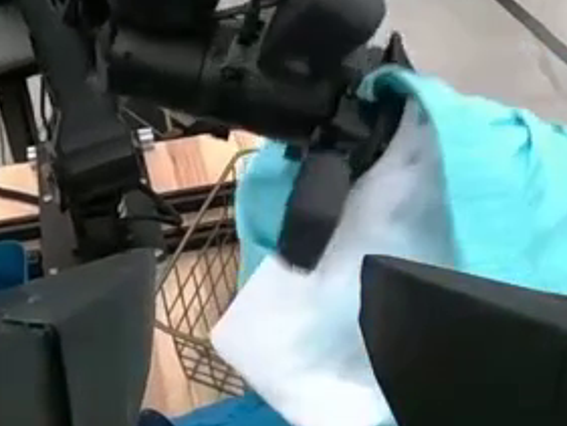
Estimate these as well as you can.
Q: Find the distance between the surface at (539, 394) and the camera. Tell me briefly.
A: Around 0.07 metres.
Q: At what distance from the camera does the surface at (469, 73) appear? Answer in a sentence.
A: That's 2.54 metres.
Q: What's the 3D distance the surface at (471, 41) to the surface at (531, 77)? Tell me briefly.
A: 0.30 metres or so.
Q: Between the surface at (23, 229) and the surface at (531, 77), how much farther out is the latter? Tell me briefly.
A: by 1.85 metres
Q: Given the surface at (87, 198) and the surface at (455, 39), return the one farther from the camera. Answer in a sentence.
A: I think the surface at (455, 39).
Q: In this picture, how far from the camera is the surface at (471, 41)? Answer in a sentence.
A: It's 2.71 metres away.
